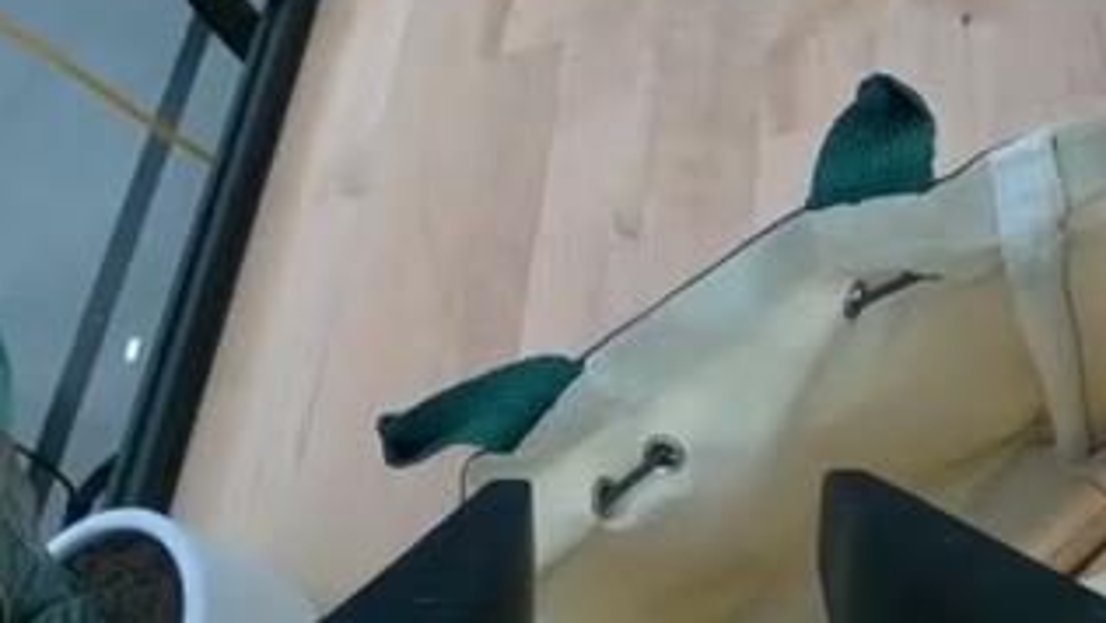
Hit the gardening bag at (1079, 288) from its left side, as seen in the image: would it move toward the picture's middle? no
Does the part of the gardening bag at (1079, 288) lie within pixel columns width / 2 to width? yes
